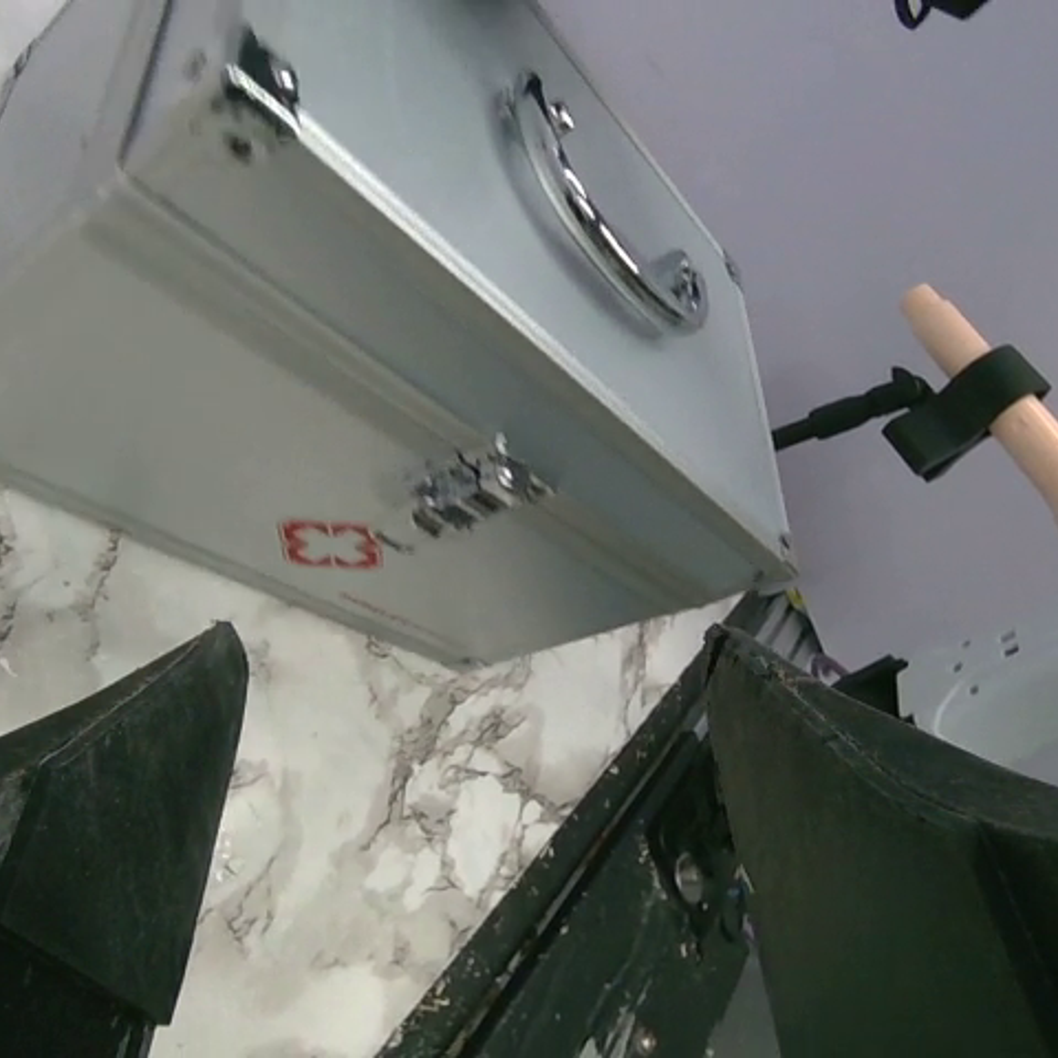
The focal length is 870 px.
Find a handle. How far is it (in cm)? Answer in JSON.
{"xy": [662, 287], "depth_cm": 27.5}
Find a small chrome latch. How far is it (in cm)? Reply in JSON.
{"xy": [474, 486], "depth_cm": 24.6}
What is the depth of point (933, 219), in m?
0.68
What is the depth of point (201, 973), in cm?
25.8
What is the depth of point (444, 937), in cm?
34.0
